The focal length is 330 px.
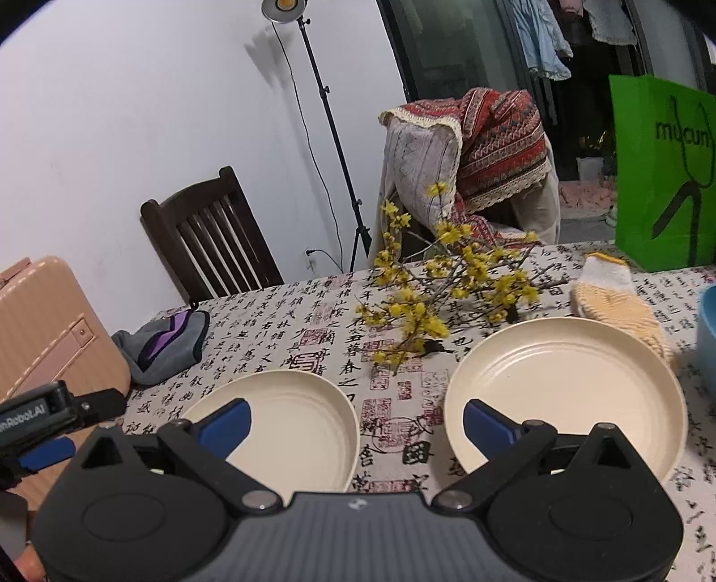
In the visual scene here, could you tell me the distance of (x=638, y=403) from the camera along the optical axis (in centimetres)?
20.1

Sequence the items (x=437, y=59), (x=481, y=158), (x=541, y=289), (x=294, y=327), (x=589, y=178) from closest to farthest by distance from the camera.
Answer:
(x=541, y=289), (x=294, y=327), (x=481, y=158), (x=437, y=59), (x=589, y=178)

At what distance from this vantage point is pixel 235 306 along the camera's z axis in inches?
22.16

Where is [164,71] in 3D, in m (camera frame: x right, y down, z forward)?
(-0.582, -0.750, 0.646)

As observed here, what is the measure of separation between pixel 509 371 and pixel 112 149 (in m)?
0.868

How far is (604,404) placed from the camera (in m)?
0.217

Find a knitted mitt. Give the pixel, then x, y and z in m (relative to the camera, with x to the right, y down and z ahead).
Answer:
(617,300), at (0.291, -0.026, 0.292)

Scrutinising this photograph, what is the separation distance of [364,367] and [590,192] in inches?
139.92

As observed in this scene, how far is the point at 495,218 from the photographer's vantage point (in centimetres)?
97.2

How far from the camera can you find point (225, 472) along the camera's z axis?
0.208 feet

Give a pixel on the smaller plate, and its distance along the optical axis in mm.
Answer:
[286, 425], 303 mm

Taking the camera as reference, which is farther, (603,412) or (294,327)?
(294,327)

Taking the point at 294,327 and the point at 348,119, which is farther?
the point at 348,119

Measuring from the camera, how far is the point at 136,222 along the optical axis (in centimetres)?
61.7

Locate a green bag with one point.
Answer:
(662, 170)

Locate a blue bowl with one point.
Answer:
(706,340)

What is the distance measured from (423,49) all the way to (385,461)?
1.934 meters

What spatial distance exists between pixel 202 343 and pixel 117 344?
14.7 centimetres

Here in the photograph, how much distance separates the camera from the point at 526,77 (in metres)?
1.276

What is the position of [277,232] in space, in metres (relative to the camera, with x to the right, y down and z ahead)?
(-0.337, -0.371, 1.304)

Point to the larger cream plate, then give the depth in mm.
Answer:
(568, 384), 248 mm

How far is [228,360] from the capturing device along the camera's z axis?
42.5 centimetres
